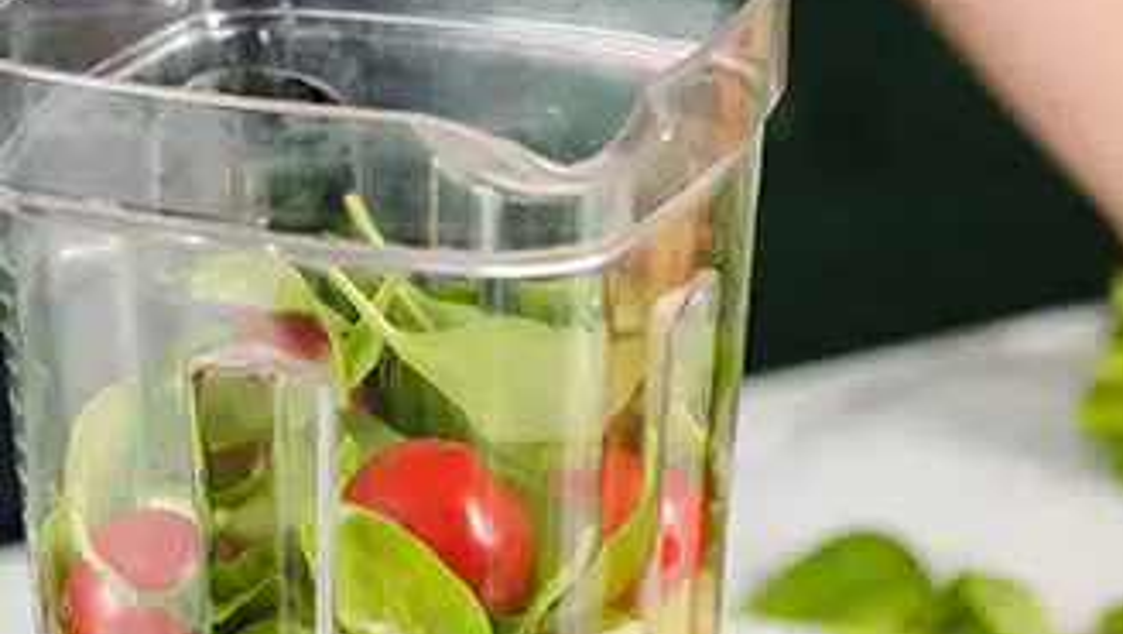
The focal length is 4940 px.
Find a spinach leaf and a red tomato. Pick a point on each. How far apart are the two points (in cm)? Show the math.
Spinach leaf: pixel (501, 371), depth ~ 93.1 cm
Red tomato: pixel (453, 515), depth ~ 93.4 cm
Offset across the image ~ 2.9 cm
Depth offset = 93.4 - 93.1 = 0.3 cm
Straight-line distance = sqrt(offset across the image**2 + depth offset**2) = sqrt(2.9**2 + 0.3**2) = 2.9 cm
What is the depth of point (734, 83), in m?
0.958
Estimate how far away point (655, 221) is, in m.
0.936
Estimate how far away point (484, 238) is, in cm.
92.5
